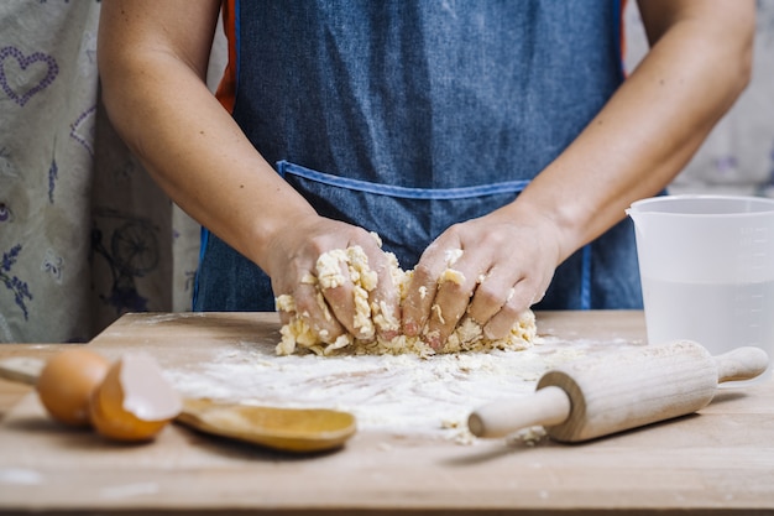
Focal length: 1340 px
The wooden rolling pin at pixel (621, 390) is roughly 5.1 centimetres across.
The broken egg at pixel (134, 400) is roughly 4.9 centimetres across.
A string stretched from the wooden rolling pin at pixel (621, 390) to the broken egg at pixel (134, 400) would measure 31.8 centimetres.
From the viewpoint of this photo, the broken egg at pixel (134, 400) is 83.7 centimetres away.
